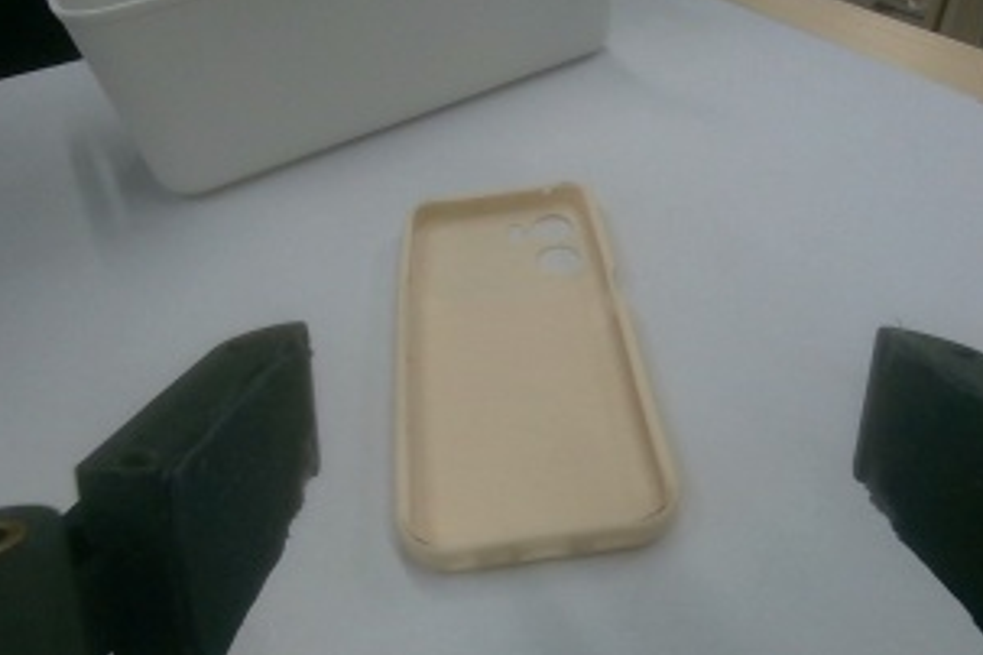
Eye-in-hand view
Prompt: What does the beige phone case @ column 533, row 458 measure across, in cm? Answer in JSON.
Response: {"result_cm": 8.3}

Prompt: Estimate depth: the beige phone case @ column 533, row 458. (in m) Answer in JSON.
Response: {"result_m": 0.222}

